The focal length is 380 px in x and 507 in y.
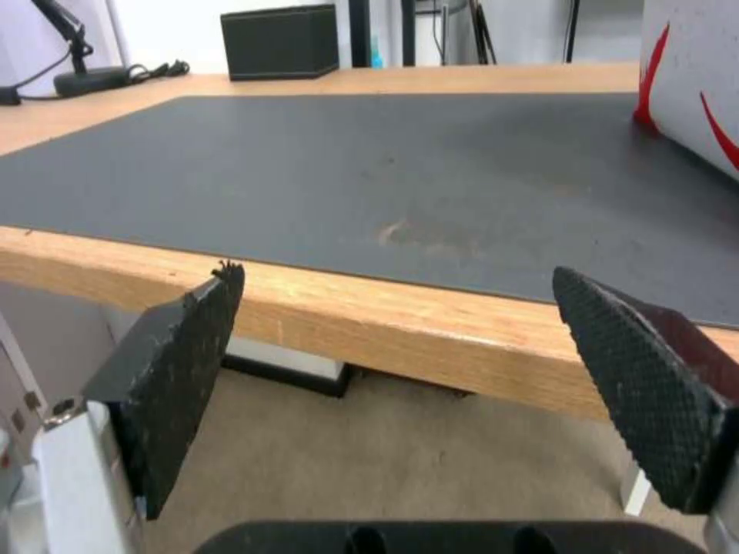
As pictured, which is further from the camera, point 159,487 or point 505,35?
point 505,35

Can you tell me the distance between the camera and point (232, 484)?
102.8 cm

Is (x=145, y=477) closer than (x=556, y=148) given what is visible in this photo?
Yes

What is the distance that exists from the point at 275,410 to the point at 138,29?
0.888 metres

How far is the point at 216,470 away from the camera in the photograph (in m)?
1.064

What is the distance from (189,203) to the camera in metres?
0.307

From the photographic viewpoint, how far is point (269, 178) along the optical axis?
334 millimetres

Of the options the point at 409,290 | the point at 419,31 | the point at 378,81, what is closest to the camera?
the point at 409,290

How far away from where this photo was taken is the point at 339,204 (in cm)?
27.9

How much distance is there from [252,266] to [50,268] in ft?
0.564

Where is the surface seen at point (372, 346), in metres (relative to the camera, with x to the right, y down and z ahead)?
(0.001, 0.028, 0.192)

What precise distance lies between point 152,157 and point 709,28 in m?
0.483

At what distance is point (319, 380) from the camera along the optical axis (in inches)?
48.36

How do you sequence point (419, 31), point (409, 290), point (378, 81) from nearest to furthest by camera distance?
1. point (409, 290)
2. point (378, 81)
3. point (419, 31)

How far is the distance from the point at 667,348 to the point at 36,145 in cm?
65.0

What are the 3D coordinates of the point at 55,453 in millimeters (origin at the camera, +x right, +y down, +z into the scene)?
(-53, 23, 63)

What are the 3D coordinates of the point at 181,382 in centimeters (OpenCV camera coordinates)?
(-4.4, 1.9, 8.8)

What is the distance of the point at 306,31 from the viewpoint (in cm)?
70.1

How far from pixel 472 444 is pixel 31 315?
4.309ft

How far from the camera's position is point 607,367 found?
0.096 meters

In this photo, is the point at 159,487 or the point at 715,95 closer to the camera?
the point at 159,487

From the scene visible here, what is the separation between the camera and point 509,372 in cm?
17.2

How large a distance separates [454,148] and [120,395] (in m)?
0.328
